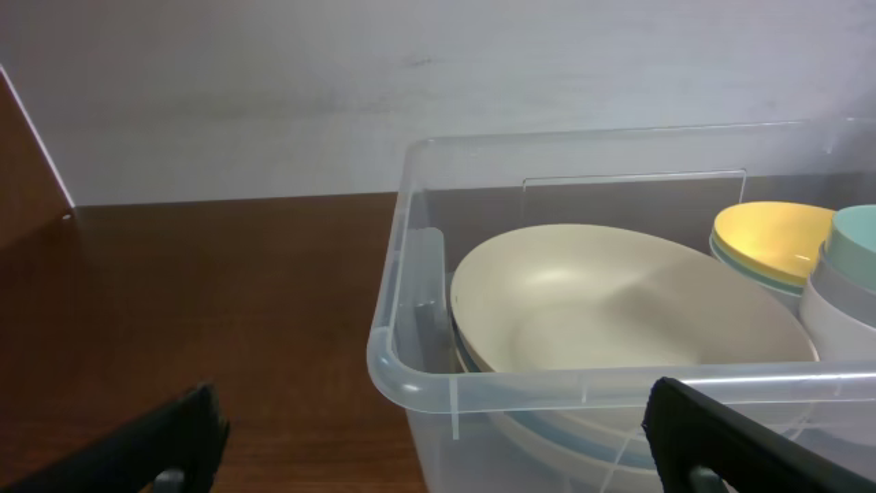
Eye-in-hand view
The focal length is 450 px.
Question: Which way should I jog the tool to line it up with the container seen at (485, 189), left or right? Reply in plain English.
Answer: Relative to the gripper, the container seen at (485, 189) is on the right.

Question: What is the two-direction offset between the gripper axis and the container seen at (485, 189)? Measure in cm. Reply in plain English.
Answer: To center the container seen at (485, 189) on the tool axis, the gripper moves 4 cm right and 6 cm down.

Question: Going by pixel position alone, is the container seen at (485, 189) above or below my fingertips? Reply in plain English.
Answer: The container seen at (485, 189) appears above the fingertips in the photo.

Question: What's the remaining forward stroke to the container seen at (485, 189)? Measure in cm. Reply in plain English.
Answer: The along-axis distance from the fingertips to the container seen at (485, 189) works out to 31 cm.

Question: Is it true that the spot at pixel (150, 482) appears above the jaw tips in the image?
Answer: No.

